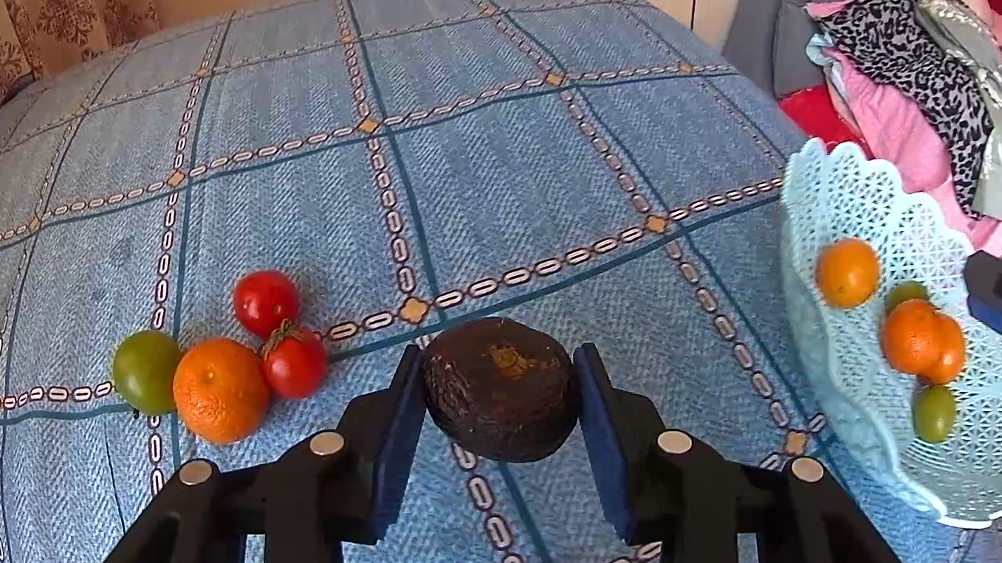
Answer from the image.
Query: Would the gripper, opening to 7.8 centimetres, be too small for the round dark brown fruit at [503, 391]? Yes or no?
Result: No.
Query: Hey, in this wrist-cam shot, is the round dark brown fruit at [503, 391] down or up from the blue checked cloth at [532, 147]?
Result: Down.
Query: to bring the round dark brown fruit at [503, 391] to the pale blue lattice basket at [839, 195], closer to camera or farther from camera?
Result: Farther.
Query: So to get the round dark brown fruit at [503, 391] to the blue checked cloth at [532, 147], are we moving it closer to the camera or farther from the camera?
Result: Farther.
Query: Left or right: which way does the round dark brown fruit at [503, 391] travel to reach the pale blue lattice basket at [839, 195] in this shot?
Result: Right.
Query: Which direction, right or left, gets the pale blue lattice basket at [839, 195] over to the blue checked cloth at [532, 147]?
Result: Left.
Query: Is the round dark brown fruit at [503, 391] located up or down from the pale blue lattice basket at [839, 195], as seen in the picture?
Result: Down.
